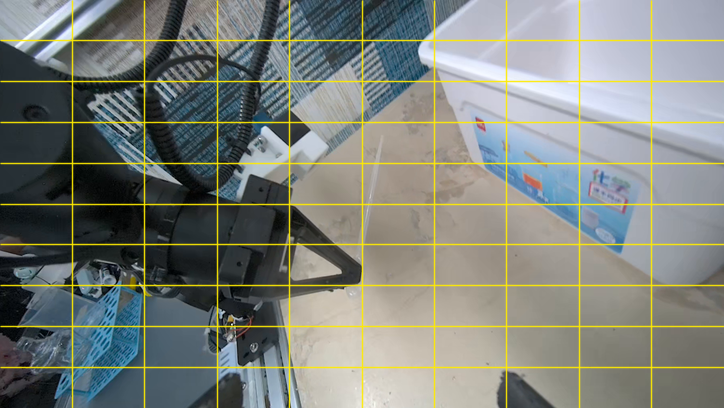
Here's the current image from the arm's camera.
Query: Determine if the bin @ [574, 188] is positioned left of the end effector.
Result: Nope
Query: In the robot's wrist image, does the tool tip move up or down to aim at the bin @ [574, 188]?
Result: Up
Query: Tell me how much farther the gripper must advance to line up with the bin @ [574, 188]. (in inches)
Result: About 6.7 inches
